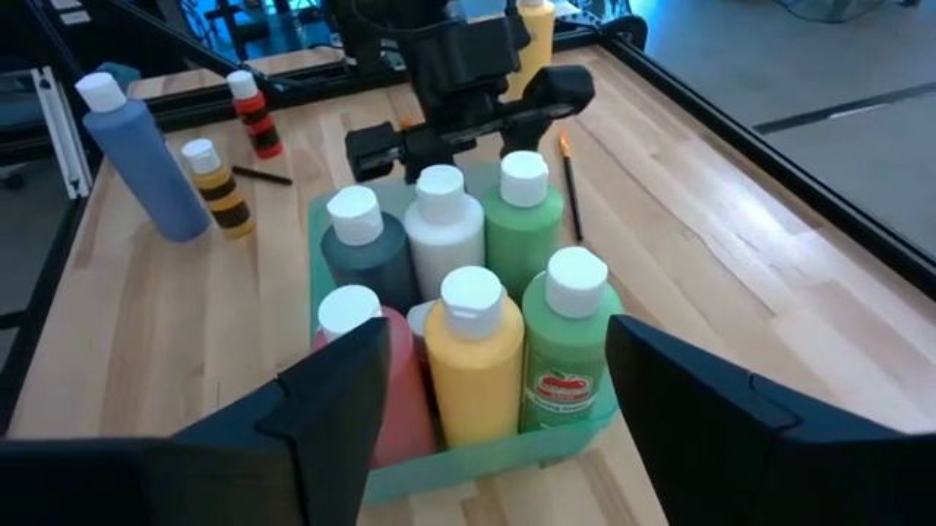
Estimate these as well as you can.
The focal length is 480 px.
Give the purple bottle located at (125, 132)'s coordinates in the camera frame, in millimeters, with axes x right, y down, z forward. (-286, -107, 397)
